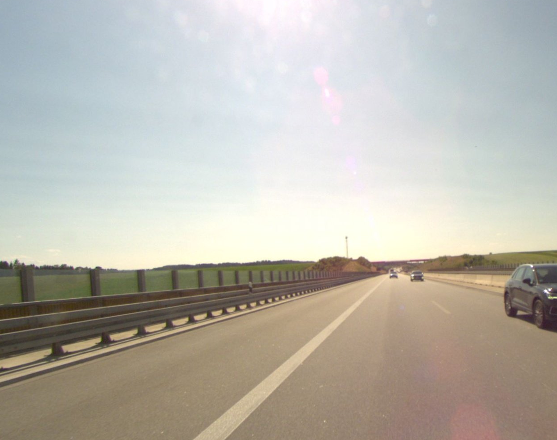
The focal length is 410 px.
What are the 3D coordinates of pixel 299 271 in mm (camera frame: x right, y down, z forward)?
(2069, 4376, 35126)

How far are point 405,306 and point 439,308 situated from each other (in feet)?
6.88

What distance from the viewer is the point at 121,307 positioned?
13.0 meters

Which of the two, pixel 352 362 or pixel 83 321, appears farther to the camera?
pixel 83 321

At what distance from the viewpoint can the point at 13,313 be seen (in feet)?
32.1

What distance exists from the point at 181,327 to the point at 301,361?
22.7 feet

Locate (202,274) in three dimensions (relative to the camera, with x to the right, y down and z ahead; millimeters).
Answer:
(-2871, 2294, 18158)

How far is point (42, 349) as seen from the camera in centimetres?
846

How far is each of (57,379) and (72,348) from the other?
3.00 m

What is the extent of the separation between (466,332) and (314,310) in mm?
9034

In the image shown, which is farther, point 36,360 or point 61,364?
point 36,360

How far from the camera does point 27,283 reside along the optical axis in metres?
10.4

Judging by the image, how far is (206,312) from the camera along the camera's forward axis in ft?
47.9

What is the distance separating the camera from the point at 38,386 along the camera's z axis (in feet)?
24.4

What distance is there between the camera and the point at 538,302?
10808 millimetres

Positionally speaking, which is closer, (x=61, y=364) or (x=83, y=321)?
(x=61, y=364)

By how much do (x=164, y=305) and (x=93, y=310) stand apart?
66.0 inches

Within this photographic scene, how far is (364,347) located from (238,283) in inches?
544

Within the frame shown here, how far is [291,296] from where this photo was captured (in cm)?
2702

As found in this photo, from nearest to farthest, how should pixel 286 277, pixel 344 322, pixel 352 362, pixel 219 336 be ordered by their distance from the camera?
pixel 352 362, pixel 219 336, pixel 344 322, pixel 286 277

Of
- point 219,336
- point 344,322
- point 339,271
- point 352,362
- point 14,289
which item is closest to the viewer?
point 352,362

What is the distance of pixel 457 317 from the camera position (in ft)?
40.3

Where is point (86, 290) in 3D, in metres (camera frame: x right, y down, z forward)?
(-4.75, 1.94, 12.25)
